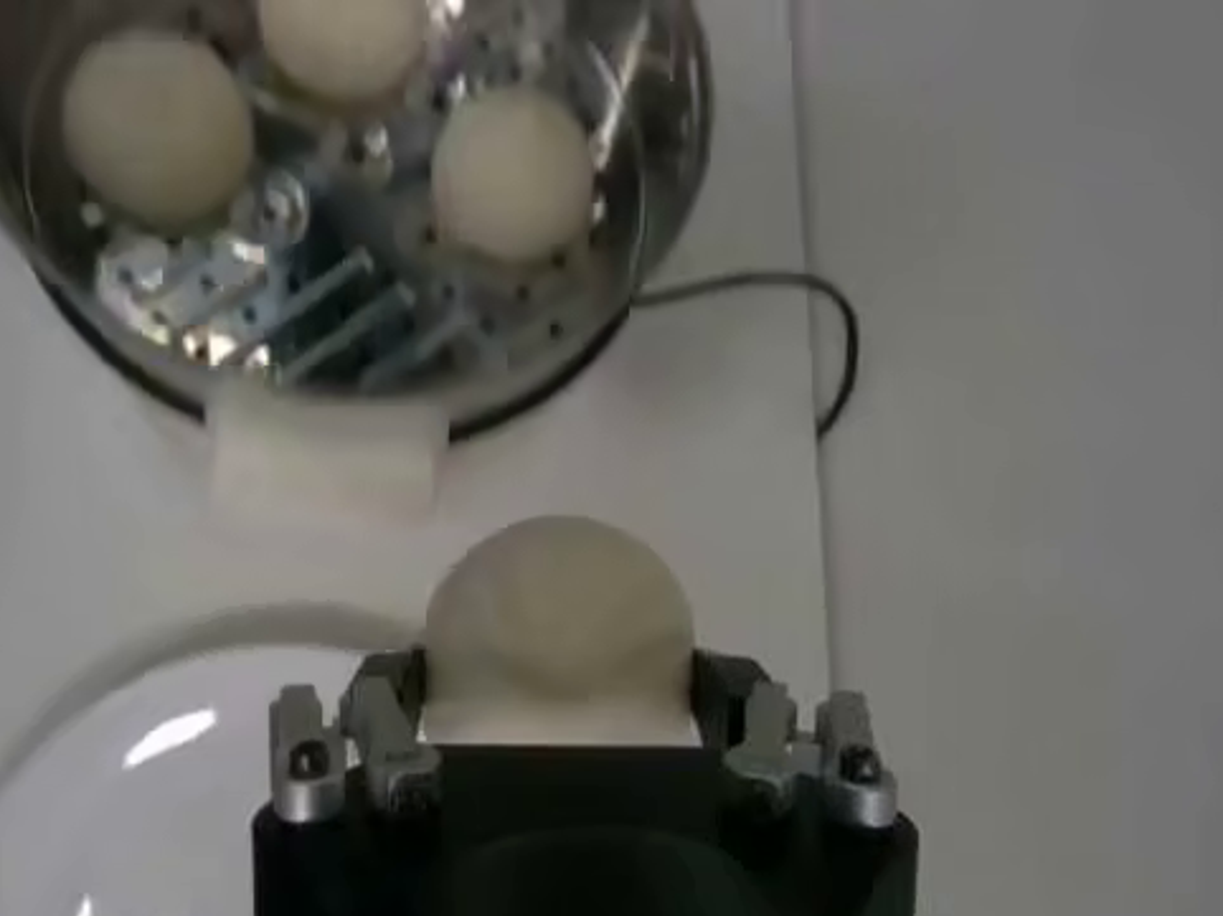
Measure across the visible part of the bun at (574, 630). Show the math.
Physical size ≈ 7.4 cm
Edges: (425, 630), (693, 630)
Size in the image = 693 - 425 = 268 px
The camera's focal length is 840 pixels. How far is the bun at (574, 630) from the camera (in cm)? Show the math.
Depth = focal length · physical size / size in the image = 840 · 7.4 / 268 = 23.2 cm
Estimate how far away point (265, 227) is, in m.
0.37
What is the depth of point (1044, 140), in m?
0.66
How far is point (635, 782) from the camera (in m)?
0.15
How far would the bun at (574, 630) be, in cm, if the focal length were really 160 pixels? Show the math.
Depth = focal length · physical size / size in the image = 160 · 7.4 / 268 = 4.4 cm
